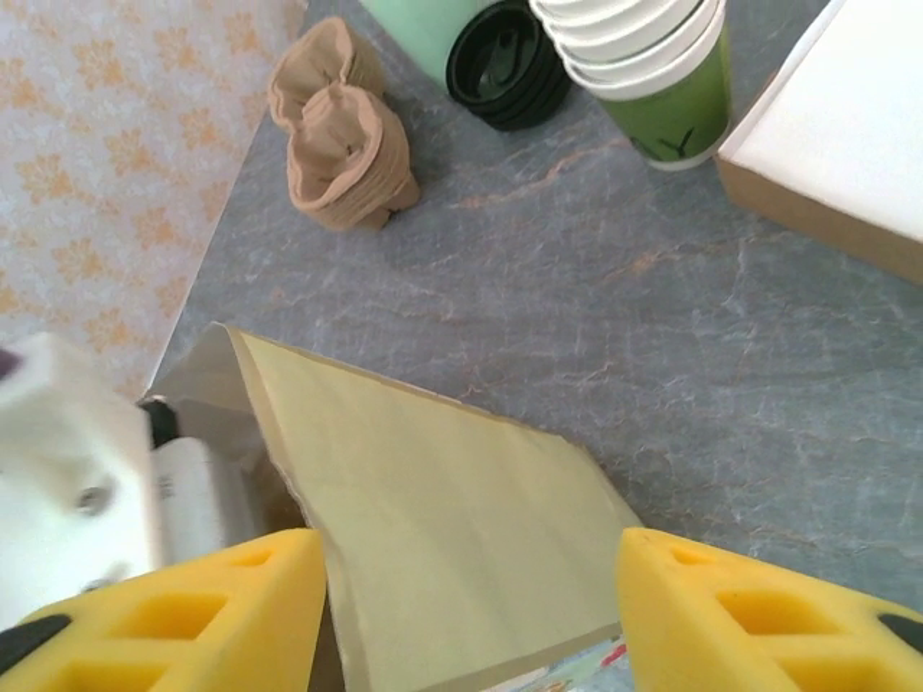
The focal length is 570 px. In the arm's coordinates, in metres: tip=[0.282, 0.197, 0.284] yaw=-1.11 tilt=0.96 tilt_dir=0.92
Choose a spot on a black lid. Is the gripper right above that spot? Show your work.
Black lid: at (505, 71)
Going straight down, the gripper lands at: (735, 557)
Error right in the image ≈ -0.100 m
Error up in the image ≈ 0.357 m
Image right, in the arm's axes = (cos(yaw), sin(yaw)) = (cos(-1.11), sin(-1.11)) = (0.445, -0.896)
Image up, in the arm's axes = (-sin(yaw), cos(yaw)) = (0.896, 0.445)
Move = error right × image right + error up × image up = -0.100 × (0.445, -0.896) + 0.357 × (0.896, 0.445) = (0.275, 0.248) m
Goal = tip + move = (0.282, 0.197) + (0.275, 0.248) = (0.557, 0.445) m
Length of the move = √(0.275² + 0.248²) = 0.370 m
Lined up (within 0.02 m)? 0.370 ≥ 0.02, so no
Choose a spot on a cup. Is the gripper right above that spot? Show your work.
Cup: at (597, 36)
Going straight down, the gripper lands at: (735, 557)
Error right in the image ≈ 0.000 m
Error up in the image ≈ 0.232 m
Image right, in the arm's axes = (cos(yaw), sin(yaw)) = (cos(-1.11), sin(-1.11)) = (0.445, -0.896)
Image up, in the arm's axes = (-sin(yaw), cos(yaw)) = (0.896, 0.445)
Move = error right × image right + error up × image up = 0.000 × (0.445, -0.896) + 0.232 × (0.896, 0.445) = (0.208, 0.103) m
Goal = tip + move = (0.282, 0.197) + (0.208, 0.103) = (0.490, 0.300) m
Length of the move = √(0.208² + 0.103²) = 0.232 m
Lined up (within 0.02 m)? 0.232 ≥ 0.02, so no
